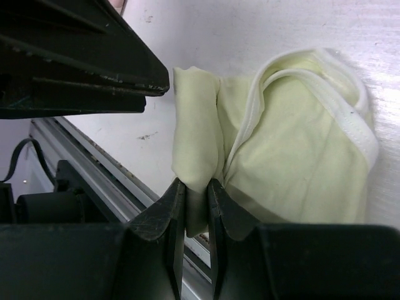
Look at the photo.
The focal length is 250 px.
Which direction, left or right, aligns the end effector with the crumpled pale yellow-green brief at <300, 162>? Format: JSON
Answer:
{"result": "right"}
